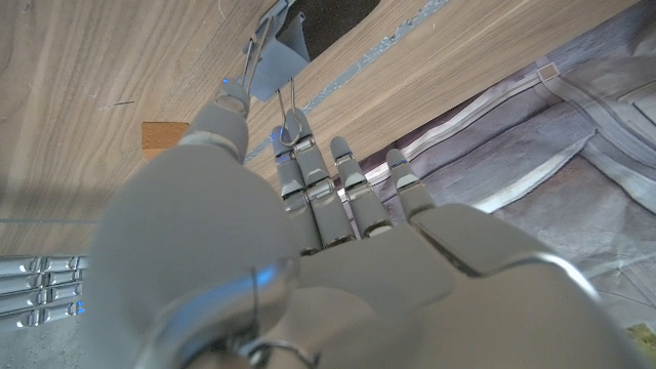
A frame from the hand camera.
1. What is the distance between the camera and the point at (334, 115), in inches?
approx. 15.4 in
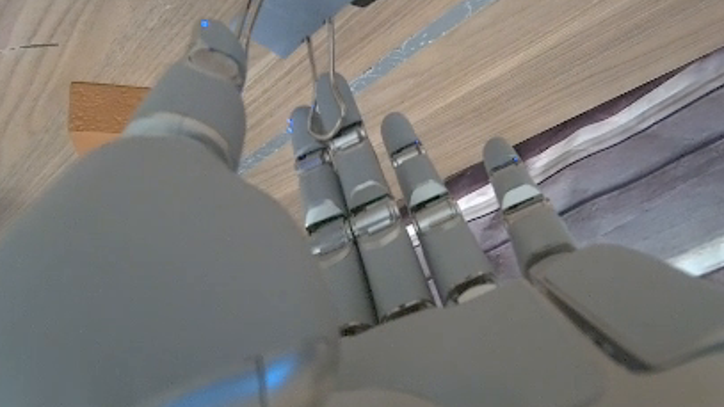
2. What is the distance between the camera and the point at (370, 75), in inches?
approx. 13.8 in
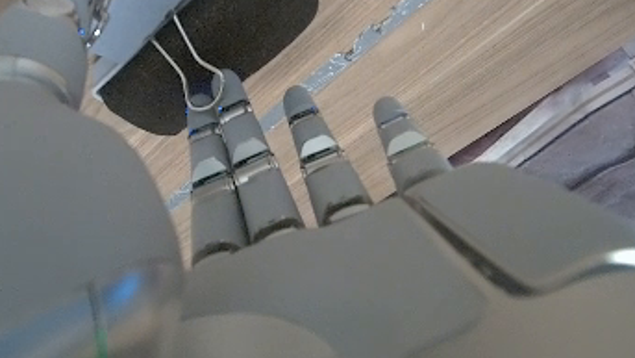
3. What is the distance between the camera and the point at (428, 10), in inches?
approx. 11.0 in
